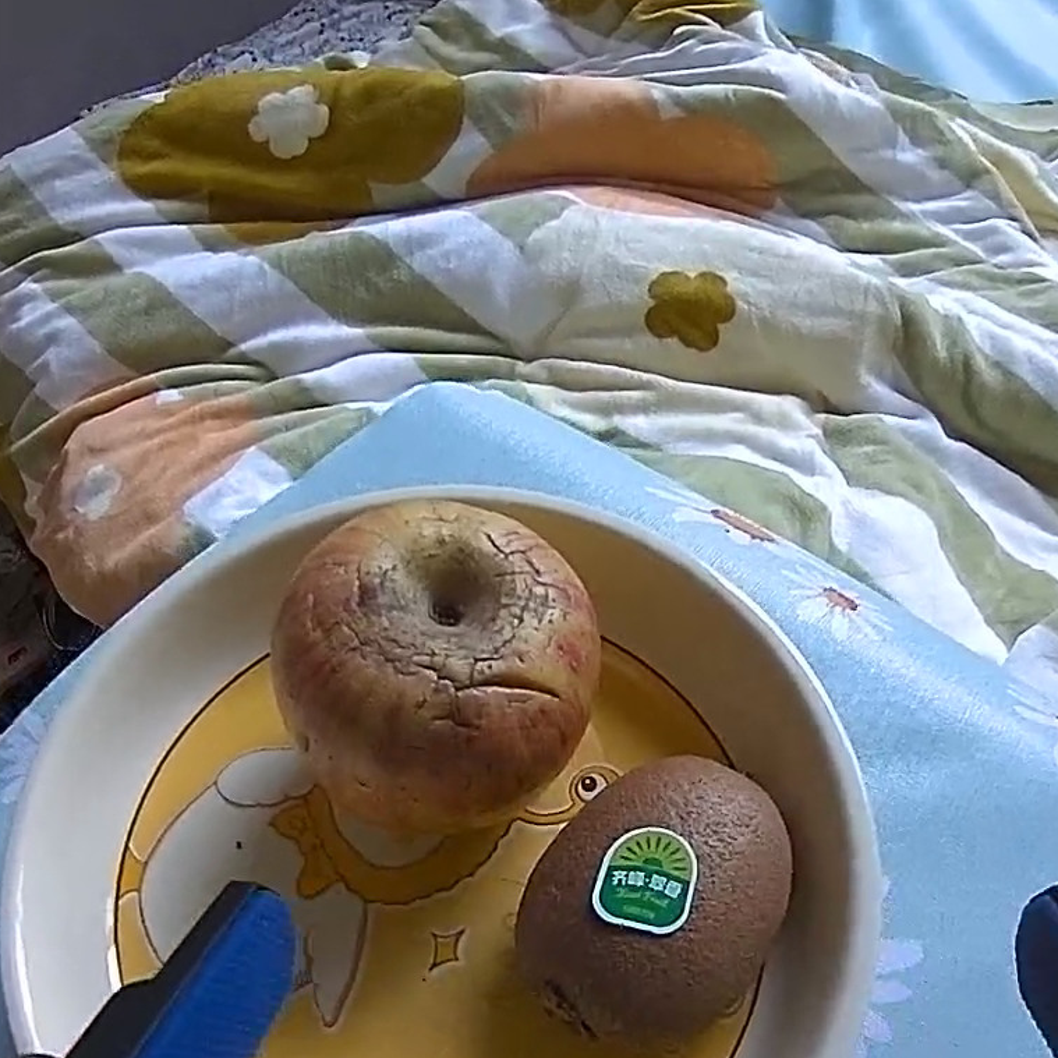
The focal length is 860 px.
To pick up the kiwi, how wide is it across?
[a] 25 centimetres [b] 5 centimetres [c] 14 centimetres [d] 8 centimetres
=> [b]
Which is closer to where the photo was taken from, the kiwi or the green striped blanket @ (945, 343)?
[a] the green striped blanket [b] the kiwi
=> [b]
